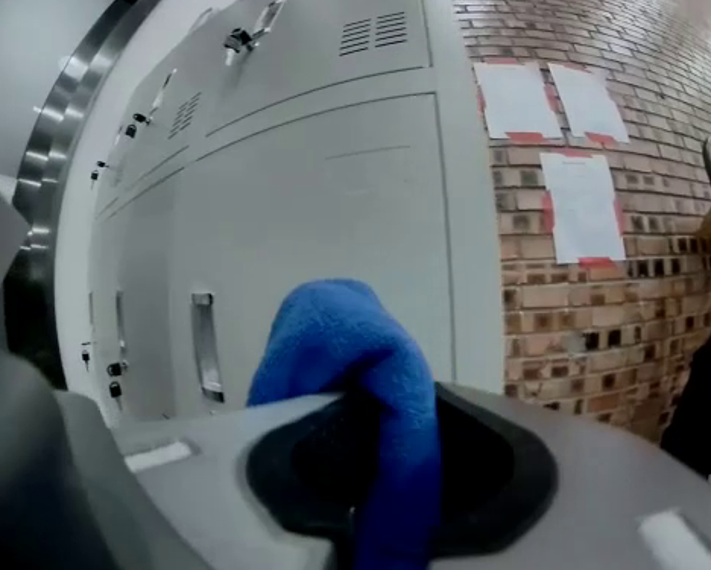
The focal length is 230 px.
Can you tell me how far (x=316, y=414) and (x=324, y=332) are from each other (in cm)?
3.2

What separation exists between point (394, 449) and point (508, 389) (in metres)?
0.551

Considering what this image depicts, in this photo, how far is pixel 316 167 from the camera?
168 mm

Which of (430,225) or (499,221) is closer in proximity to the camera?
(430,225)

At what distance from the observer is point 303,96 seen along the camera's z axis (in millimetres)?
177

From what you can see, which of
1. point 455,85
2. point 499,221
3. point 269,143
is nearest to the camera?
point 455,85

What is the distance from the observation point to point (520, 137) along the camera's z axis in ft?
1.434

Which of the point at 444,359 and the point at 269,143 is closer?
the point at 444,359

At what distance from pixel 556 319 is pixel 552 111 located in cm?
59.6

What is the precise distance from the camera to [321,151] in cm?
16.6

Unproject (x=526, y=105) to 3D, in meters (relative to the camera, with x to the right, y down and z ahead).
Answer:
(0.462, -0.516, 0.422)

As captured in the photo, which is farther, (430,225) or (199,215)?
(199,215)

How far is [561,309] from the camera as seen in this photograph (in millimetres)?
412

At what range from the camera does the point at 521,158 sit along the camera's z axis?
44.0 centimetres

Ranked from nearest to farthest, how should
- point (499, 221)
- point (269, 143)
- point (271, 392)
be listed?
point (271, 392), point (269, 143), point (499, 221)

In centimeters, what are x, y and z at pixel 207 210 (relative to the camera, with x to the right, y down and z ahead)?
(-15.6, -7.3, 22.0)

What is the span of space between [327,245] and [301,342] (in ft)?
0.277

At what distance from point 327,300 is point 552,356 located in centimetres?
60.3

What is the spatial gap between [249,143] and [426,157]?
6.81 inches

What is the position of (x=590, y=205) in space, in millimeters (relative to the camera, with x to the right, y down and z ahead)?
(585, -198, 372)

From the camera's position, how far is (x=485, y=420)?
0.062 m

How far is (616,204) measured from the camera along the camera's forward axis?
0.338m

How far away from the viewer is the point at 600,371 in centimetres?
36.3
